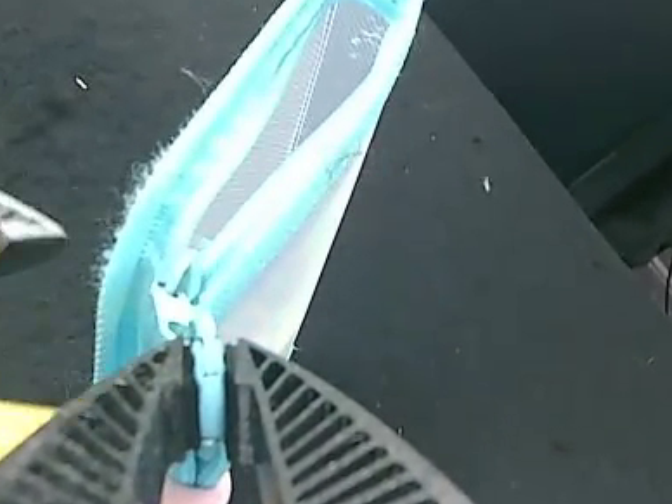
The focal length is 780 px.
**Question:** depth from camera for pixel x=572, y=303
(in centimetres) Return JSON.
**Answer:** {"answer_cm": 44.9}

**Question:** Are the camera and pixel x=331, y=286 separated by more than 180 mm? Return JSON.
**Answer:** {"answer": true}

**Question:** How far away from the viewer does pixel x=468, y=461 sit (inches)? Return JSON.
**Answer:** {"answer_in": 14.9}

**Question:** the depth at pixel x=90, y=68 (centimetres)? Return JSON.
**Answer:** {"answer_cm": 39.4}

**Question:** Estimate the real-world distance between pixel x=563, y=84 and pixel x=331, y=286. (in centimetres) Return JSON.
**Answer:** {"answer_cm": 36.1}

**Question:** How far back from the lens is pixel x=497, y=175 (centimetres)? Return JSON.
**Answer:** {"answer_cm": 47.4}

